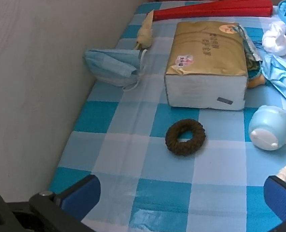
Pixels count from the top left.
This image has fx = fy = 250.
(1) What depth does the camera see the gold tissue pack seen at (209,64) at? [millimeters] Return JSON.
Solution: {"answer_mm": 277}
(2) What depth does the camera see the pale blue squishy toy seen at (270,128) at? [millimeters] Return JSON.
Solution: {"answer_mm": 228}
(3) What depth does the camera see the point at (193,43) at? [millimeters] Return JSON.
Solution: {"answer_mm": 311}
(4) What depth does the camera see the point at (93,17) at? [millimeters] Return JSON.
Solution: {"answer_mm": 368}
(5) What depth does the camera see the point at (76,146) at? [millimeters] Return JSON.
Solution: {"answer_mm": 309}
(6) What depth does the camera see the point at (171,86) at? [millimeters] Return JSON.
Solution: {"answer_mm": 294}
